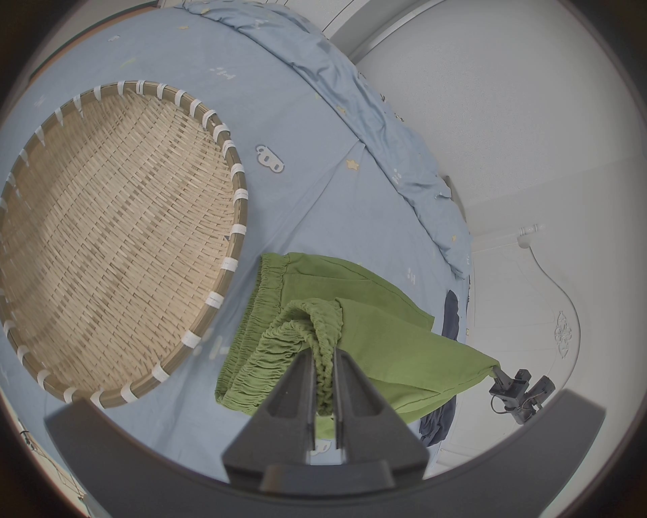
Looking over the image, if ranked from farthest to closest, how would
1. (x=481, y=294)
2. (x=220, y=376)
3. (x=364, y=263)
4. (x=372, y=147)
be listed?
(x=481, y=294)
(x=372, y=147)
(x=364, y=263)
(x=220, y=376)

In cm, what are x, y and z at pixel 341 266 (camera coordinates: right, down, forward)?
(2.8, 1.1, 25.8)

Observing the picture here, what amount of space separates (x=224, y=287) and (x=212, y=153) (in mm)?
137

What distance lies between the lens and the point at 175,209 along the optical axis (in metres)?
0.14

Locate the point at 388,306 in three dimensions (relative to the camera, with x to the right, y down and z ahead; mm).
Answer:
(124, 89, 316)

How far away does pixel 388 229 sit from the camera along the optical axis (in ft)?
1.27

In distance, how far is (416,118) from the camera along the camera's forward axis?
975 mm

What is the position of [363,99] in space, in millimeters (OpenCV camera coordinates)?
(109, -436, 366)

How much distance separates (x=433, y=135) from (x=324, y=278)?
148.7 cm

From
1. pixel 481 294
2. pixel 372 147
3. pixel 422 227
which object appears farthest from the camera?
pixel 481 294

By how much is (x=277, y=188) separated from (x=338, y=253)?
13.5 cm

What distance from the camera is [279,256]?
20.0 centimetres

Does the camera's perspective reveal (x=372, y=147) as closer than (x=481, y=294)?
Yes

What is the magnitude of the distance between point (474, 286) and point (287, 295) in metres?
1.22

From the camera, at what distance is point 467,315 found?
83.0 centimetres

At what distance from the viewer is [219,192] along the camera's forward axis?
0.15 meters

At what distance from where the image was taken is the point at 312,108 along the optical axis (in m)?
0.31

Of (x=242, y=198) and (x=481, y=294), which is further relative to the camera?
(x=481, y=294)

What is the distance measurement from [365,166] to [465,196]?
1507 millimetres

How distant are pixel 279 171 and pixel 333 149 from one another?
6.02 inches

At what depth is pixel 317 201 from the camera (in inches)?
10.67

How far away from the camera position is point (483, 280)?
852 mm

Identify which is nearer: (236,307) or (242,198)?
(242,198)
